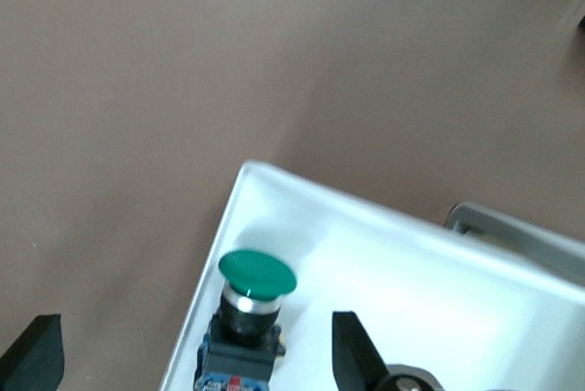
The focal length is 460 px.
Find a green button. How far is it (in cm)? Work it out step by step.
Pixel: (254, 273)
Edge pixels: (220, 262), (294, 287)
Size in pixels = √((294 - 220)² + (287 - 262)²) = 78 px
Actual size ≈ 3.7 cm
Depth = focal length · actual size / size in pixels = 460 · 3.7 / 78 = 21.8 cm
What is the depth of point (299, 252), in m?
0.241
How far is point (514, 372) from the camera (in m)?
0.236
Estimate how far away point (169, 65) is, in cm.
30.4
